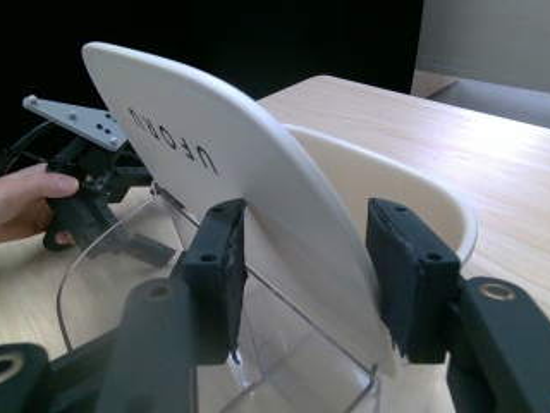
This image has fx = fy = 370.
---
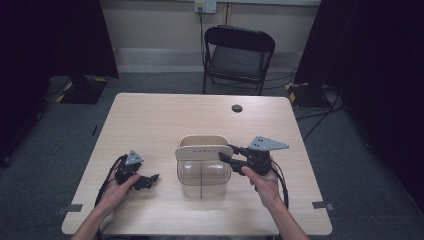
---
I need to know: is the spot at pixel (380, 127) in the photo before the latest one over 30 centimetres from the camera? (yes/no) Yes
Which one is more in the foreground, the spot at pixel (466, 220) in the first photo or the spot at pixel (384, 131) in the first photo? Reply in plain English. Of the two, the spot at pixel (466, 220) in the first photo and the spot at pixel (384, 131) in the first photo, the one nearest the camera is the spot at pixel (466, 220) in the first photo.
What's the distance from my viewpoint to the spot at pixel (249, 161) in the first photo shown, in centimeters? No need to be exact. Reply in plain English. From the lens, the spot at pixel (249, 161) in the first photo shown is about 9 centimetres away.
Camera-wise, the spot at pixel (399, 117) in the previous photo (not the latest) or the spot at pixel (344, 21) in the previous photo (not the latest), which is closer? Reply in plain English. Checking the spot at pixel (399, 117) in the previous photo (not the latest) against the spot at pixel (344, 21) in the previous photo (not the latest), the one with less depth is the spot at pixel (399, 117) in the previous photo (not the latest).
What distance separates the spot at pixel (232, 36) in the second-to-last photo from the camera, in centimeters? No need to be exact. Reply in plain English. The depth of the spot at pixel (232, 36) in the second-to-last photo is 103 centimetres.
